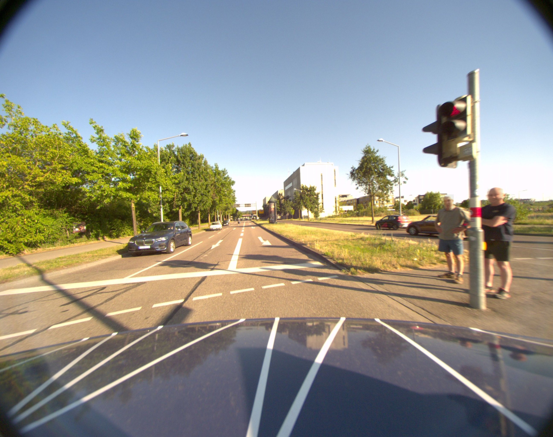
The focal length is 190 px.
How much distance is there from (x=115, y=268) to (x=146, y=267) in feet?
4.71

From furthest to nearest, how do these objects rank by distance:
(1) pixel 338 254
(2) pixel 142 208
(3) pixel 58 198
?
(2) pixel 142 208 > (3) pixel 58 198 > (1) pixel 338 254

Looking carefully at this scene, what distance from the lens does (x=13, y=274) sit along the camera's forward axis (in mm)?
7060

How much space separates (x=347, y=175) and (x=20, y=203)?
31.5m

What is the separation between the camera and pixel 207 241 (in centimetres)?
1637

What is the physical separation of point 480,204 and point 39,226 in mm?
18725

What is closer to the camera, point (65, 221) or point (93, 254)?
point (93, 254)

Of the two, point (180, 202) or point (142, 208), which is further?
point (142, 208)

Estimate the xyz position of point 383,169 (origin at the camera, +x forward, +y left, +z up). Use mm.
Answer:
(25977, -14186, 6889)

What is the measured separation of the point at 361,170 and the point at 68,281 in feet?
92.3

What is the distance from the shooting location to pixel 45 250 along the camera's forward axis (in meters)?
12.6

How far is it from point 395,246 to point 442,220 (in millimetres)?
3661

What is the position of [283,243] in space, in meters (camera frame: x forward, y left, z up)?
(11.55, -0.32, -1.39)

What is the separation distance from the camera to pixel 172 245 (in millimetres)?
10656

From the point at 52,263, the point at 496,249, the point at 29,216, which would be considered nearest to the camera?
the point at 496,249

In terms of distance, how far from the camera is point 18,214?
35.9ft

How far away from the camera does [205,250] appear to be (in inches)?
445

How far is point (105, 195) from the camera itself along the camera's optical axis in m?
12.4

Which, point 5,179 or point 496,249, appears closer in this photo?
point 496,249

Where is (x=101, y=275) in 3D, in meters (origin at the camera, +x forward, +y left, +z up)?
(6.95, 6.29, -1.96)

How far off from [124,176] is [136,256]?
18.3 feet

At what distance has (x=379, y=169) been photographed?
26.3 meters

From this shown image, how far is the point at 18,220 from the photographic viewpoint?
36.1 ft
